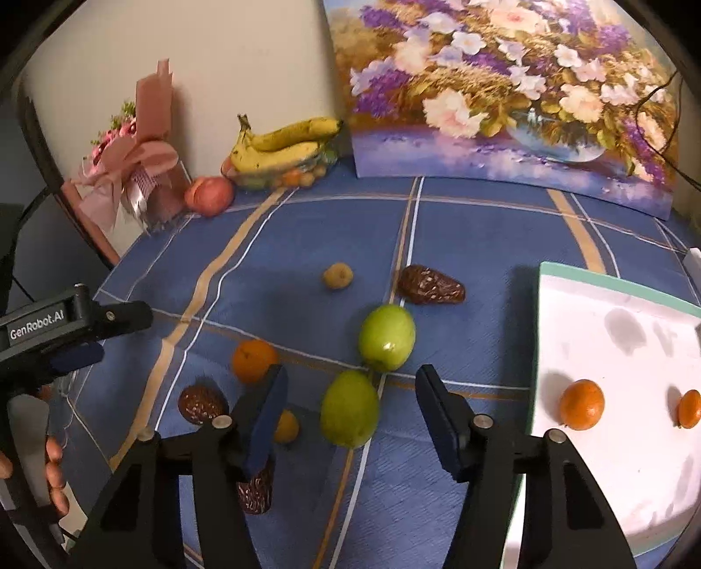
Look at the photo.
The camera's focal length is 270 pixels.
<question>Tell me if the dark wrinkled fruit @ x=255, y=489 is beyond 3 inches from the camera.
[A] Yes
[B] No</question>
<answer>A</answer>
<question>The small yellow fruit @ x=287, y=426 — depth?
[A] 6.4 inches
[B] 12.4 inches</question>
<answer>A</answer>
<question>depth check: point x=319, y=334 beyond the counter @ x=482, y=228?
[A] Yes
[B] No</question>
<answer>B</answer>
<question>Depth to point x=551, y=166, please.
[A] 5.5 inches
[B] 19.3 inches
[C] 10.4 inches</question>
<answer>C</answer>
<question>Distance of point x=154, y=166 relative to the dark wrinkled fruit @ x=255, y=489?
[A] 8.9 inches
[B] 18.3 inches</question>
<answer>B</answer>
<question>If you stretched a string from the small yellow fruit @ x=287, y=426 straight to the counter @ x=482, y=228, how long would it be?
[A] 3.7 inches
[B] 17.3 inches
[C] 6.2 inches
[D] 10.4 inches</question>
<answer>D</answer>
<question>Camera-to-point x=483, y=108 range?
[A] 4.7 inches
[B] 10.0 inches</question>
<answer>B</answer>
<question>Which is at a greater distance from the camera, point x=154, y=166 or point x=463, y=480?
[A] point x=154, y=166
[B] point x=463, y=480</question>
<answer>A</answer>
